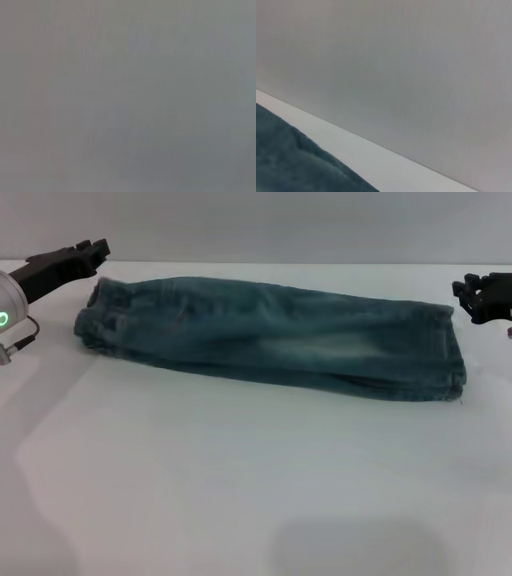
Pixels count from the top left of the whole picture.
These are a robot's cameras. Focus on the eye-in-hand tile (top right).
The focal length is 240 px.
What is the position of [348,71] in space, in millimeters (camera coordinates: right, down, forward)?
(-60, -40, 379)

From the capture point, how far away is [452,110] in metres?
0.321

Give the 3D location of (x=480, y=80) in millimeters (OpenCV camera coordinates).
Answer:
(111, -19, 290)

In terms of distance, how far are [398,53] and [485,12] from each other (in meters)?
0.117

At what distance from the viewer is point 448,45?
291 mm

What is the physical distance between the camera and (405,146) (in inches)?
14.73

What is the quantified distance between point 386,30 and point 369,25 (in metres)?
0.027

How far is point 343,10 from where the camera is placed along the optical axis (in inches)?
13.51

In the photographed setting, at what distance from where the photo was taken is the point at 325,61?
0.391 metres

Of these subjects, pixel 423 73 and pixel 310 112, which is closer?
pixel 423 73

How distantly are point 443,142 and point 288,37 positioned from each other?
300 millimetres

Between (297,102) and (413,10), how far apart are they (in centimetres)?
28.0

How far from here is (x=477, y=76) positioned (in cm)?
28.9

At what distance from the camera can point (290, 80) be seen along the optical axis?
0.444m

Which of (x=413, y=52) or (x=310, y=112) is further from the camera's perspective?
(x=310, y=112)

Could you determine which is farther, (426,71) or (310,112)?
(310,112)

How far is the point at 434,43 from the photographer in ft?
0.978
